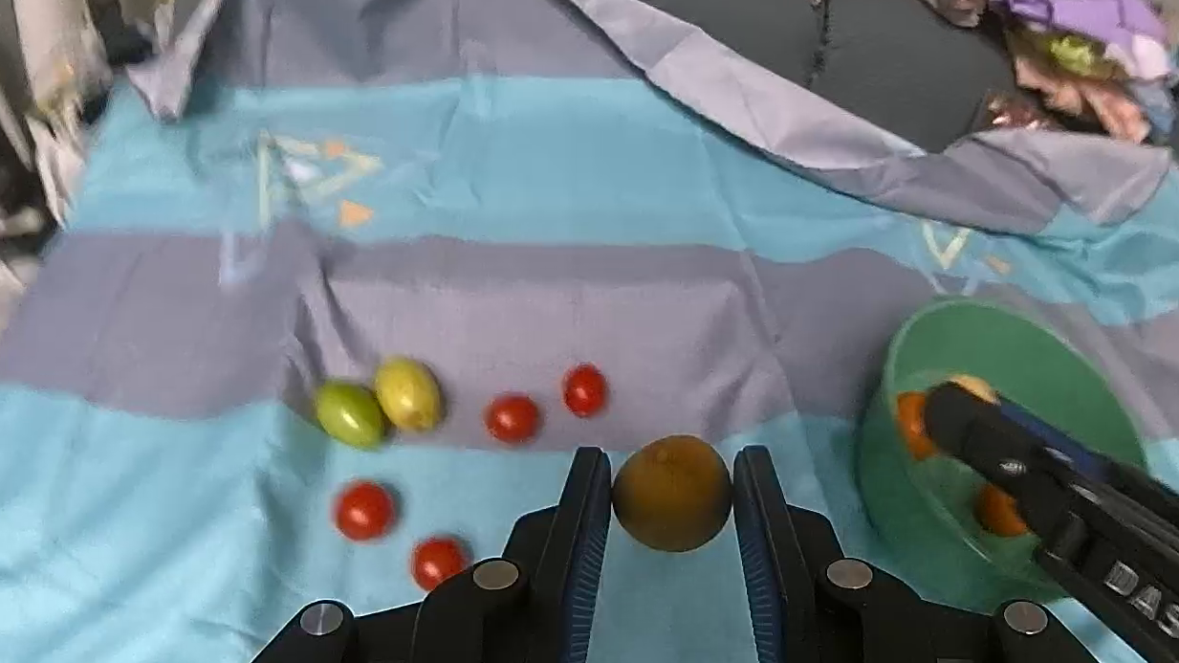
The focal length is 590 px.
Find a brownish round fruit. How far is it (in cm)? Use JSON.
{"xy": [671, 491], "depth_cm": 11.5}
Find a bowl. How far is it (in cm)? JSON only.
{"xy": [882, 421], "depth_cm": 29.0}
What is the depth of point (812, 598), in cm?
7.6
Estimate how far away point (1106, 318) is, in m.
0.547
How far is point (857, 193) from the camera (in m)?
0.536
